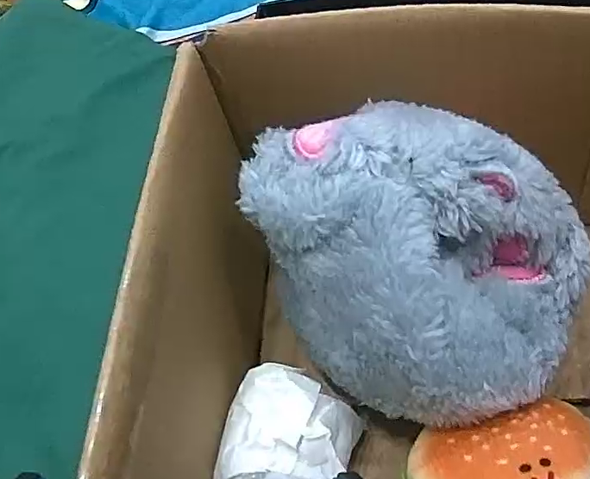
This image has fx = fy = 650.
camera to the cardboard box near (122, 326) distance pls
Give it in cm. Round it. I'd say 12 centimetres.
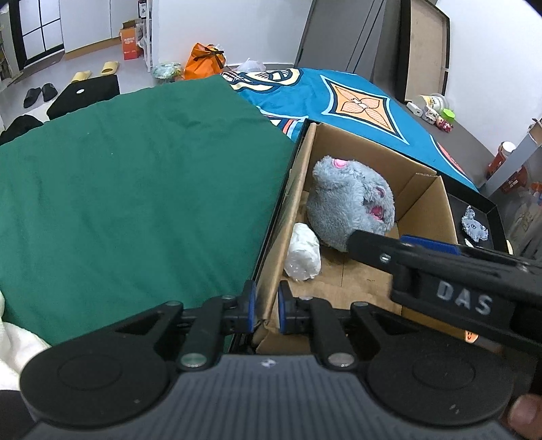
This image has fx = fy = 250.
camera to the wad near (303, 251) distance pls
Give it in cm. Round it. I'd say 20 centimetres.
